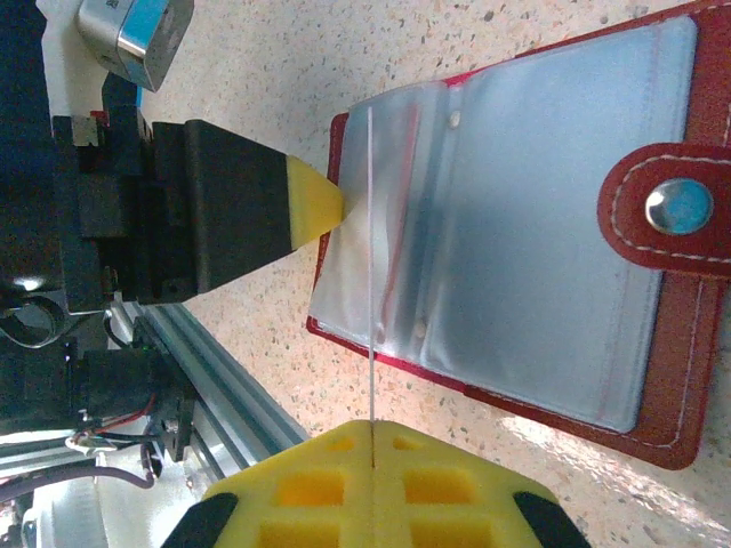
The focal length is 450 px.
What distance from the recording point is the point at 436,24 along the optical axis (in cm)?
16.7

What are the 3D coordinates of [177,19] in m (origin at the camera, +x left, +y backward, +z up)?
(0.074, -0.173, 0.101)

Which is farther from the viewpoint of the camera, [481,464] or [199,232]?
[199,232]

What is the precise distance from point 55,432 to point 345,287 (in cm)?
32.8

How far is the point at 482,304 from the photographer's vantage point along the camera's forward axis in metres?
0.14

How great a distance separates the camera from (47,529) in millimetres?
620

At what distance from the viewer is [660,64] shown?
101 millimetres

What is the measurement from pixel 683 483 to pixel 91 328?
0.56 metres

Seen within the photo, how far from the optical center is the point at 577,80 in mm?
116

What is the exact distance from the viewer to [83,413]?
0.38 metres

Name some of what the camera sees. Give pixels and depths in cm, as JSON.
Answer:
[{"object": "pocket leaf", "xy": [380, 284], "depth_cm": 17.2}]

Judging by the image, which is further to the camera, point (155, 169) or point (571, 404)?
point (155, 169)

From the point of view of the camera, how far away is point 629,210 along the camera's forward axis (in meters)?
0.08

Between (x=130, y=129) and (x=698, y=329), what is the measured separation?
0.17 m

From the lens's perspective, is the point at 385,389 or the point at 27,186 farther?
the point at 385,389

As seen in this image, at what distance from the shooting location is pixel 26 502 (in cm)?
63.9

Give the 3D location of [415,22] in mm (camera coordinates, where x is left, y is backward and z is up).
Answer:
(-19, -176, 102)

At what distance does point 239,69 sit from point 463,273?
26.0 cm
